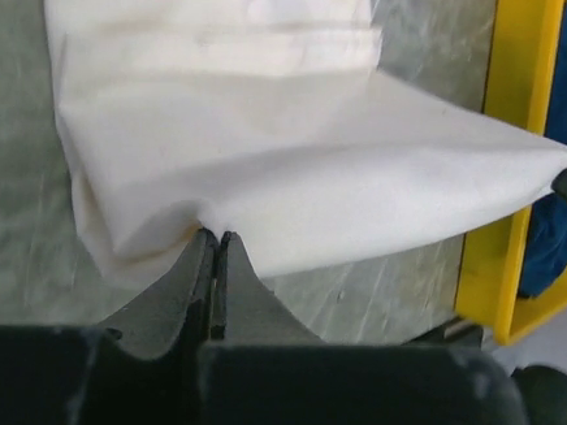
The range from the camera to the surface at (347, 286) is 43.0 cm.
Relative to the camera, the surface at (306, 204) sits at a depth of 17.3 cm.
From the look of it, the surface at (540, 244) is 52.5 cm from the camera.
The estimated depth of the surface at (457, 246) from the camera is 55.8 cm.
Measured from the camera, the closer of the surface at (377, 52) and the surface at (267, 225) is the surface at (267, 225).
